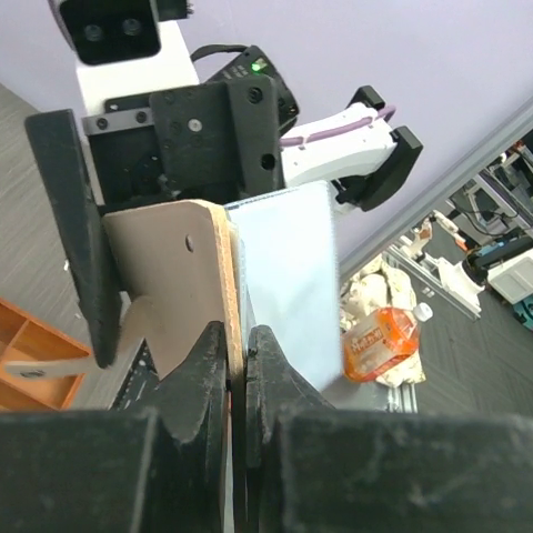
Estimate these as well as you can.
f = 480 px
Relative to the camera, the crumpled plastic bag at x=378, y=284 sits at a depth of 104.7 cm.
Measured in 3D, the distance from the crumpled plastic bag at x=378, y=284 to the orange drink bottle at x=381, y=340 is 20.1 cm.
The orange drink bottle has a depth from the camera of 87.6 cm.
